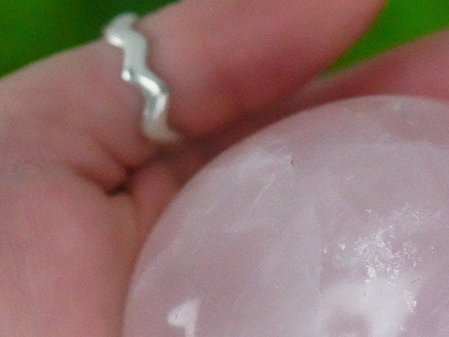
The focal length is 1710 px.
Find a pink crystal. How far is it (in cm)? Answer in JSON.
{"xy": [360, 302], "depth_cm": 22.8}
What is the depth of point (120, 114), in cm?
26.1
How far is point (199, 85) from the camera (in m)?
0.26
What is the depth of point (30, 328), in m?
0.24
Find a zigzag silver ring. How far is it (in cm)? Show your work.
Position in the image: (141, 78)
Edges: (117, 16), (167, 143)
Span in pixels = √((167 − 117)² + (143 − 16)²) = 136 px
Actual span ≈ 2.1 cm
Distance = focal length × actual span ÷ span in pixels = 1710 × 2.1 ÷ 136 = 26.4 cm
